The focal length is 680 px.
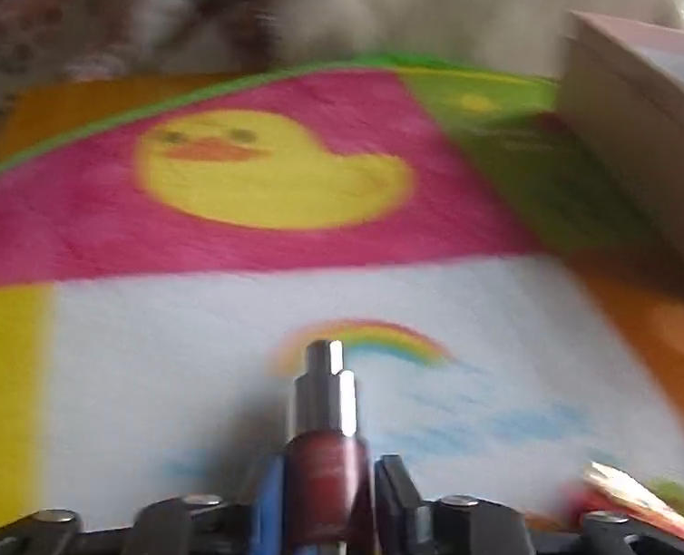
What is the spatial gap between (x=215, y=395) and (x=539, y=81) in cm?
37.0

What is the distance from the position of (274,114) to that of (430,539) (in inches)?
11.65

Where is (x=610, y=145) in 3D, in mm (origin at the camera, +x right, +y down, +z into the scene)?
(143, -71, 337)

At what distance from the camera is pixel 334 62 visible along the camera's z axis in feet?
1.448

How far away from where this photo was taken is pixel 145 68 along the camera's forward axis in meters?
0.457

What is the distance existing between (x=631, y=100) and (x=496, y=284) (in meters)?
0.141

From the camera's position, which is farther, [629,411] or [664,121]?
[664,121]

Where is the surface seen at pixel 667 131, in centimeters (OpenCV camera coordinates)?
(15.1, -6.9, 28.6)

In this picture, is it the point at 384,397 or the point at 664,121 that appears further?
the point at 664,121

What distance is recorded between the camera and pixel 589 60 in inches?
14.02

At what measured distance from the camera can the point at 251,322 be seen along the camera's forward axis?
21.7cm

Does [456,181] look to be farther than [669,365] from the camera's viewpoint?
Yes

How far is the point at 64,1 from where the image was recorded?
593 mm

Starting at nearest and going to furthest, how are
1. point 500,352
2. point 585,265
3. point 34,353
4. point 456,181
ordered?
point 34,353 < point 500,352 < point 585,265 < point 456,181

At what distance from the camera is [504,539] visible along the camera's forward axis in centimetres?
8.6

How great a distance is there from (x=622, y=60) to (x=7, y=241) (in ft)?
0.999

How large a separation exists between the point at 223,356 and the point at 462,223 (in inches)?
5.18

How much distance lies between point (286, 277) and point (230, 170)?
8.4 cm

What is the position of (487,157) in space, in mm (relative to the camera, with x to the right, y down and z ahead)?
(76, -63, 345)

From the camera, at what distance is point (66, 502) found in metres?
0.154

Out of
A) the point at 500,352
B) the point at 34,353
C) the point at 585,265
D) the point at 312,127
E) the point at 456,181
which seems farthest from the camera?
the point at 312,127

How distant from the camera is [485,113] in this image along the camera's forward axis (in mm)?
392

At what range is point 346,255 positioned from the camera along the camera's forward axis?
0.844 ft
